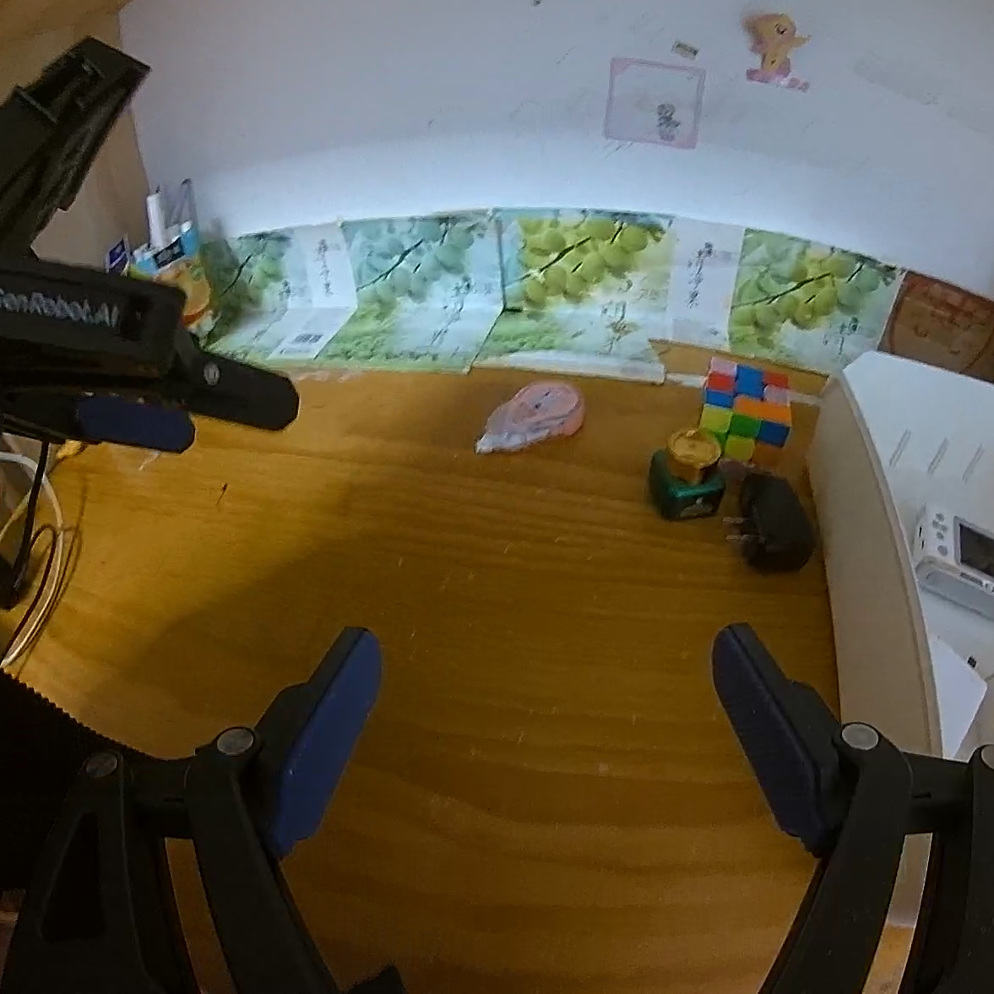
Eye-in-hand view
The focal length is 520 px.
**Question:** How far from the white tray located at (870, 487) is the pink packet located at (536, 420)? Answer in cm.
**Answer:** Around 20.9 cm

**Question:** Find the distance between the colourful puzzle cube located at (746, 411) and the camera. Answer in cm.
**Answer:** Around 28.6 cm

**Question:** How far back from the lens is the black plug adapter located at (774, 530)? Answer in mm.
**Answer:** Around 266 mm

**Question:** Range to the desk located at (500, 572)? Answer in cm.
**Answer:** Around 28.1 cm

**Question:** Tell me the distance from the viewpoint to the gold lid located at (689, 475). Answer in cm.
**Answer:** Around 28.4 cm

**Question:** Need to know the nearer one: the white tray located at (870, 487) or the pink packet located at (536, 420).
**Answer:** The white tray

